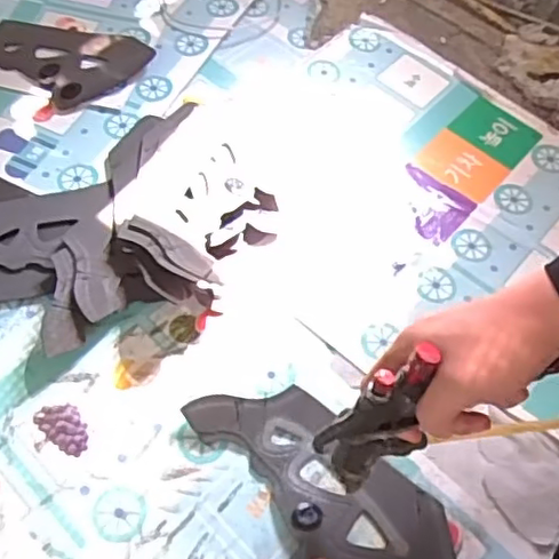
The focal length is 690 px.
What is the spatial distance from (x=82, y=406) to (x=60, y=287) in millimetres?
104

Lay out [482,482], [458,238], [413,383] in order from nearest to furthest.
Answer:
[413,383], [482,482], [458,238]

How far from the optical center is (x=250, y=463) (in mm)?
554

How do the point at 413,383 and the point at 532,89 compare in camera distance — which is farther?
the point at 532,89

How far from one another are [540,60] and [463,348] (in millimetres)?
599

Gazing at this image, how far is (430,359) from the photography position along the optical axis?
0.41 meters

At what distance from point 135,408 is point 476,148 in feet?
1.53

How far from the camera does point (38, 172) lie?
695 mm

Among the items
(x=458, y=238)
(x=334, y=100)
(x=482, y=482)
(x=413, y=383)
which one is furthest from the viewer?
(x=334, y=100)

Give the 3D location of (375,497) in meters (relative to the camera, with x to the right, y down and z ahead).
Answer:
(0.075, 0.171, 0.551)

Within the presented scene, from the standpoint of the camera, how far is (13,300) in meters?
0.61

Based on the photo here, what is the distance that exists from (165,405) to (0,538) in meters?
0.15

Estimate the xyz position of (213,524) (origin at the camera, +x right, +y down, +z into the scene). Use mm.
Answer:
(-50, 185, 530)

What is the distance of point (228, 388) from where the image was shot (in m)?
0.59

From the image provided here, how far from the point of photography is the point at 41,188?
682 mm

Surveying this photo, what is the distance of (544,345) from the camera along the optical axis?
1.302 feet

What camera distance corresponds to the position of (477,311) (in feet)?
1.37

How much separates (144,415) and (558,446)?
342 mm

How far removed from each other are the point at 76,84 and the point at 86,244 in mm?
226

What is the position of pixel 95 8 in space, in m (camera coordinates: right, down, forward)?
(-0.230, -0.338, 0.848)

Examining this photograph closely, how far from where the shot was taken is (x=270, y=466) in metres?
0.55

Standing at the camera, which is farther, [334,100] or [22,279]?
[334,100]
